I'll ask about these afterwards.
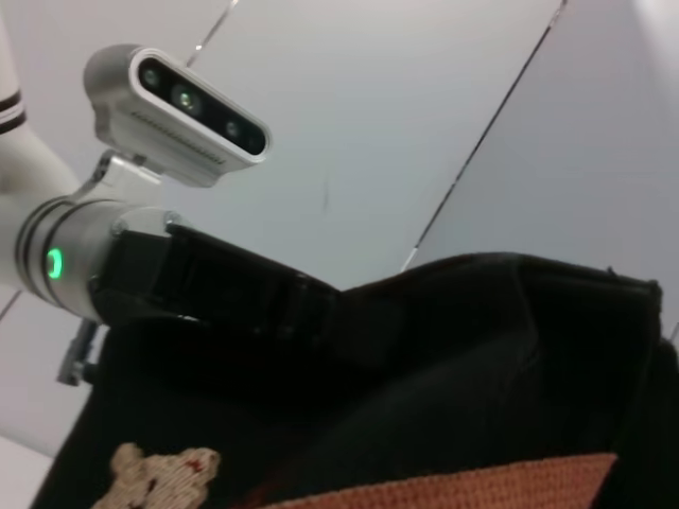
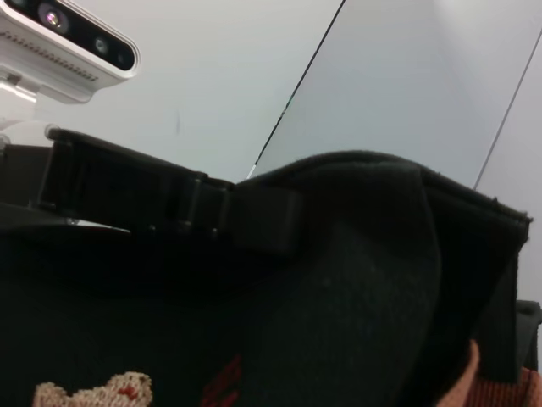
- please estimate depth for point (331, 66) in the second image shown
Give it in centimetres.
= 92.3
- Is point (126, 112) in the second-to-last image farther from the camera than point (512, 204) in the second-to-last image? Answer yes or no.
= no
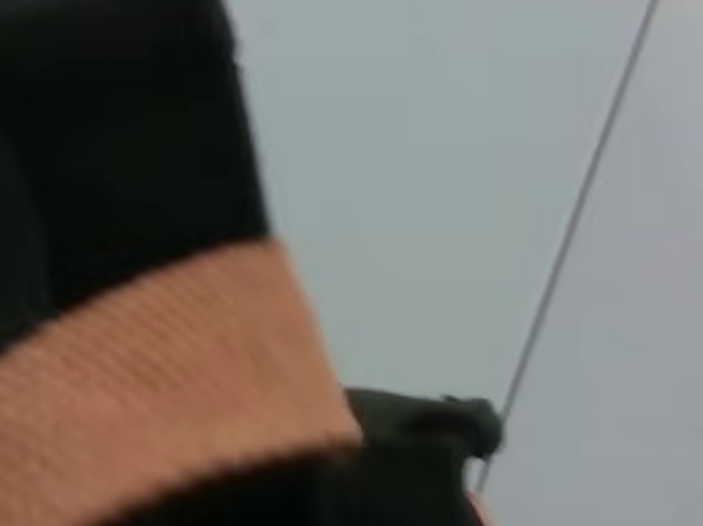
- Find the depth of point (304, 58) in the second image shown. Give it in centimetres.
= 92.5
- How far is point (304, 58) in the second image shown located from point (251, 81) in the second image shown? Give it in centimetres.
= 13.0
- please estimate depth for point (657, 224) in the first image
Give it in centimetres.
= 68.8
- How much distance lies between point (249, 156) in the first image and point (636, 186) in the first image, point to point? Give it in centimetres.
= 57.5
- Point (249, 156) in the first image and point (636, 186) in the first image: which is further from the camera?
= point (636, 186) in the first image
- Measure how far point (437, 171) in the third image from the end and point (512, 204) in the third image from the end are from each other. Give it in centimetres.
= 13.1
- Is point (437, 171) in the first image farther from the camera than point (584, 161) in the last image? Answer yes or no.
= yes
